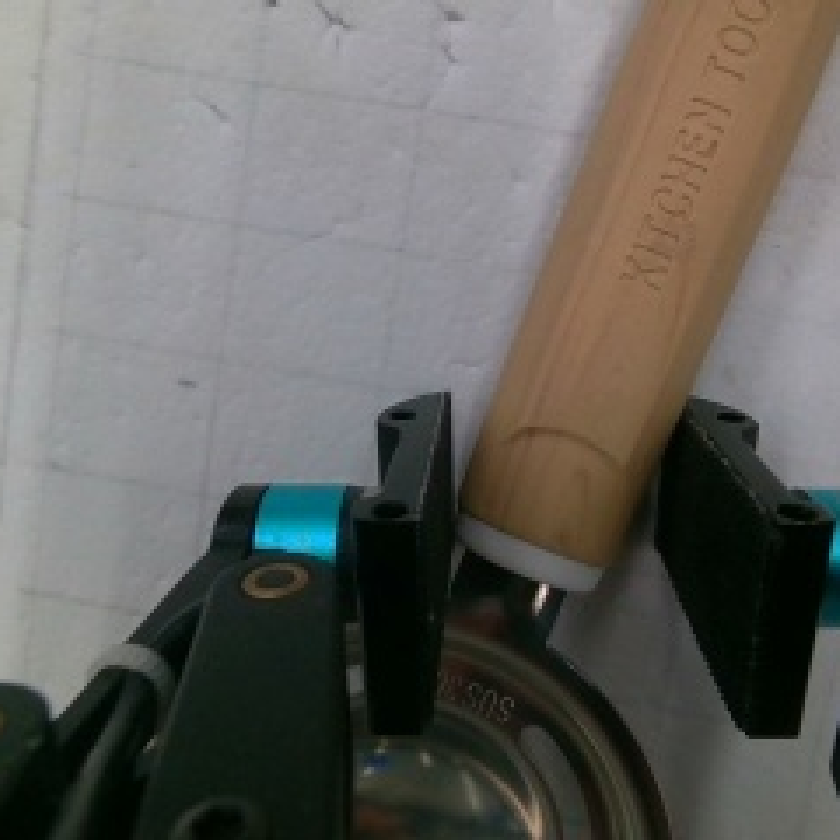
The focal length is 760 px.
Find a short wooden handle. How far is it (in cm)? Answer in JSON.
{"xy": [726, 57], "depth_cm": 8.6}
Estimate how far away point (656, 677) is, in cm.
11.2
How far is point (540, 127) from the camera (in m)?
0.104
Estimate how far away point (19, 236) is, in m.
0.108
